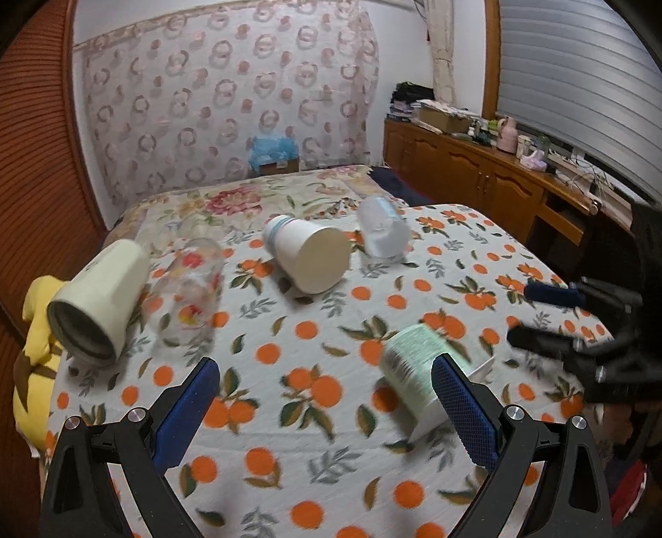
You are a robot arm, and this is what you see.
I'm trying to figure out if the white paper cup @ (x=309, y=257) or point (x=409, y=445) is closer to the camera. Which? Point (x=409, y=445).
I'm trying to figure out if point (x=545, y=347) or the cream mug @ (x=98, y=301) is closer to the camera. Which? Point (x=545, y=347).
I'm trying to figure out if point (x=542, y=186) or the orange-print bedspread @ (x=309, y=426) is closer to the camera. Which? The orange-print bedspread @ (x=309, y=426).
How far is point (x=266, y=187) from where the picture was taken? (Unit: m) 1.237 m.
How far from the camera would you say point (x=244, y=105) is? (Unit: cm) 164.2 cm.
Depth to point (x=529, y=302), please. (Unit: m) 0.263 m.
